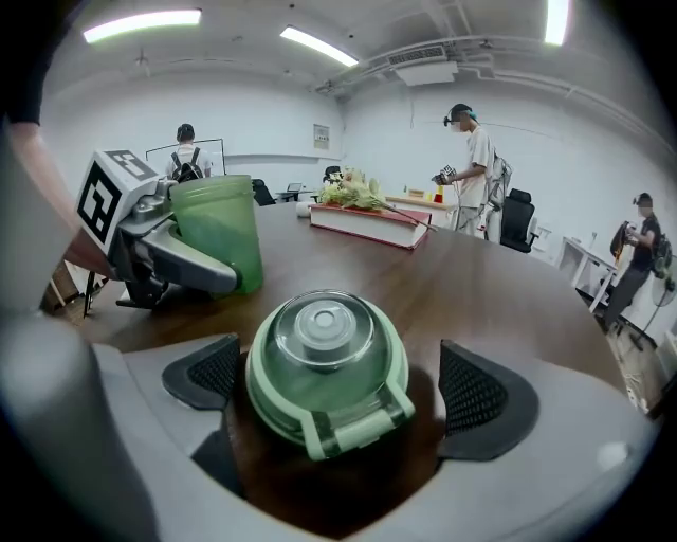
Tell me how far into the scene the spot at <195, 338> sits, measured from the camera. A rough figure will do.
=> about 10 centimeters
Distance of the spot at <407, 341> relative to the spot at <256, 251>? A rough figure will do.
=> about 17 centimeters
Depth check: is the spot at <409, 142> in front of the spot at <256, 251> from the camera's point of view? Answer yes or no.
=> no
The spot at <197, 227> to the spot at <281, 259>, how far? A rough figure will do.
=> about 13 centimeters
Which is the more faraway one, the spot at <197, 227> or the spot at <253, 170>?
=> the spot at <253, 170>
